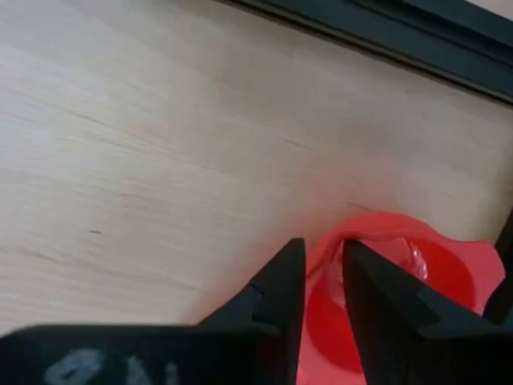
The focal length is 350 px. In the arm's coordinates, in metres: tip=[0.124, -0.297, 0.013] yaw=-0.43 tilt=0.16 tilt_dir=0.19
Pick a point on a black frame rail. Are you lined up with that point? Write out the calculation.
Black frame rail: at (444, 37)
Going straight down, the gripper lands at: (310, 225)
Gap right in the picture ~ 0.038 m
Gap up in the picture ~ 0.065 m
Picture right, in the arm's axes = (cos(yaw), sin(yaw)) = (cos(-0.43), sin(-0.43)) = (0.909, -0.417)
Picture up, in the arm's axes = (-sin(yaw), cos(yaw)) = (0.417, 0.909)
Move = gap right * picture right + gap up * picture up = 0.038 * (0.909, -0.417) + 0.065 * (0.417, 0.909) = (0.062, 0.043) m
Goal = tip + move = (0.124, -0.297) + (0.062, 0.043) = (0.186, -0.254) m
Length of the move = sqrt(0.062**2 + 0.043**2) = 0.075 m
Lined up (within 0.02 m)? 0.075 >= 0.02, so no
